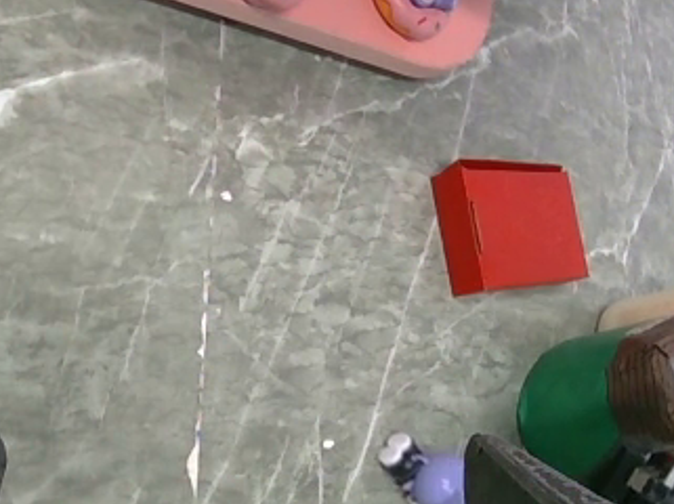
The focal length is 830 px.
> Looking at this photo, what's the depth of the red box?
That's 539mm.
> How broad is the red box?
83mm wide.
> From this vantage point, how far off is the green cylinder?
The depth is 523mm.
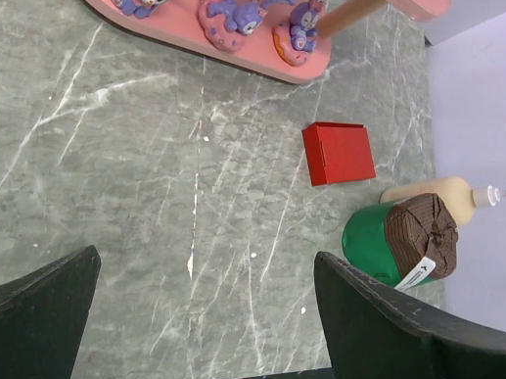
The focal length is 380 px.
> Looking at this photo, what's the depth of the red box?
That's 537mm.
> From this vantage point, how far off is the small white tag near (427,265)?
The depth is 467mm.
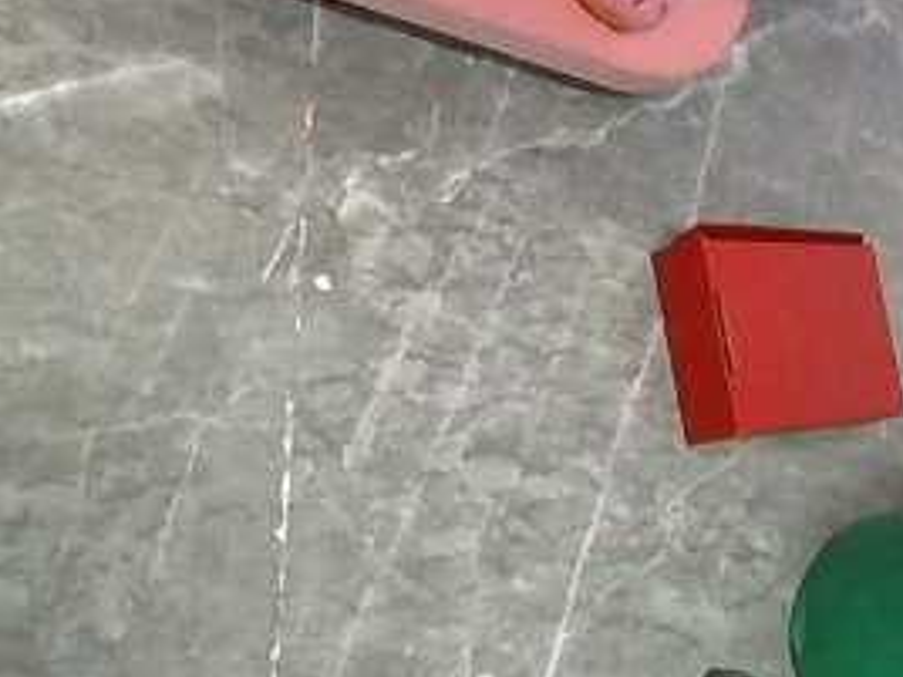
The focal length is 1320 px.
> Looking at this photo, what's the depth of the red box?
That's 538mm.
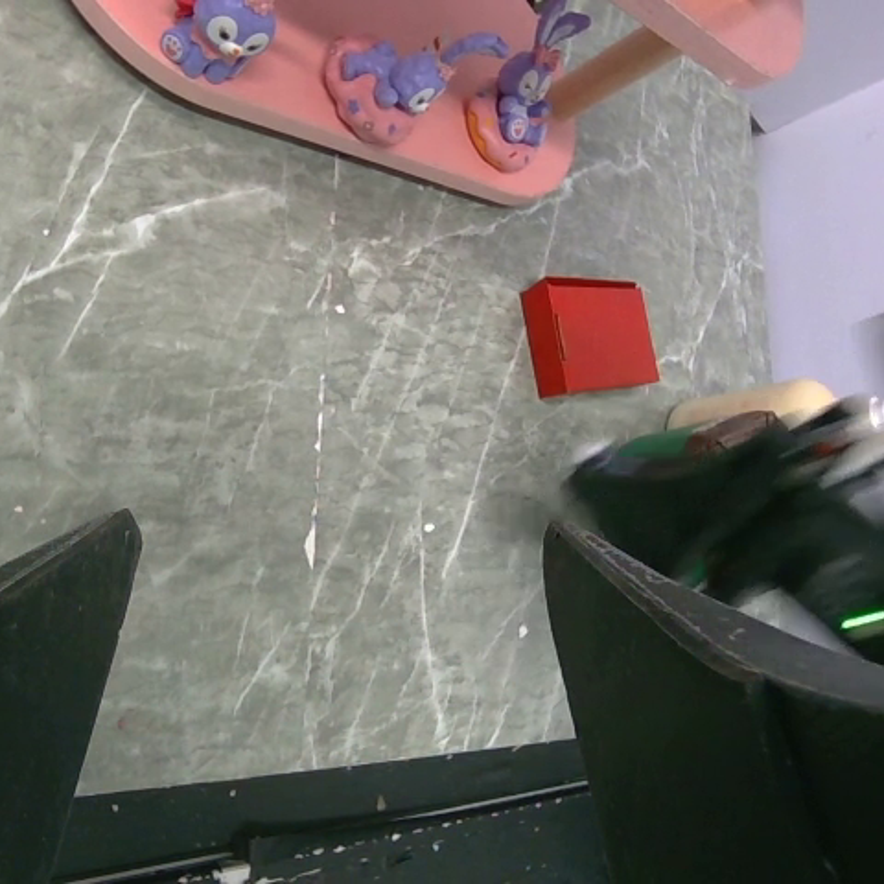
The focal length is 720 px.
> Looking at this photo, what's the depth of the red box?
That's 537mm.
